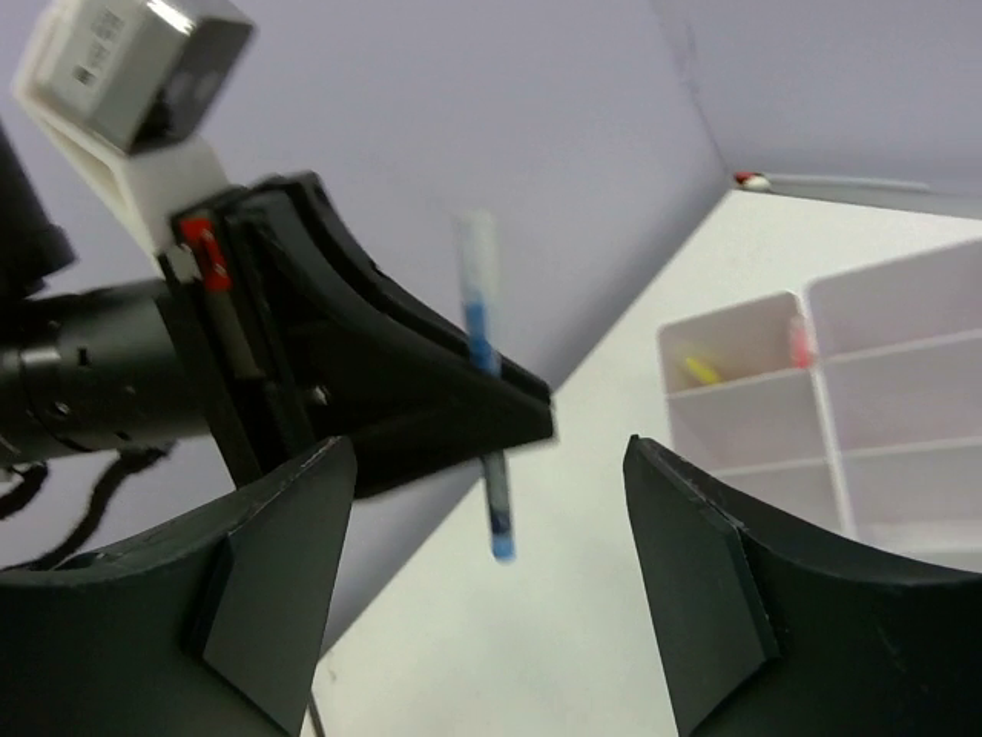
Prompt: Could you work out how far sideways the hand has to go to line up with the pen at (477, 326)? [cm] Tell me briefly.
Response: Roughly 0.3 cm to the left for the pen at (477, 326).

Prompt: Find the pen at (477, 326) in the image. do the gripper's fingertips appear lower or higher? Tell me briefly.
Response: In the image, the gripper's fingertips appear lower than the pen at (477, 326).

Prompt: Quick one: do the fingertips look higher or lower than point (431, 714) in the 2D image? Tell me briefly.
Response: In the 2D image, the fingertips appear higher than point (431, 714).

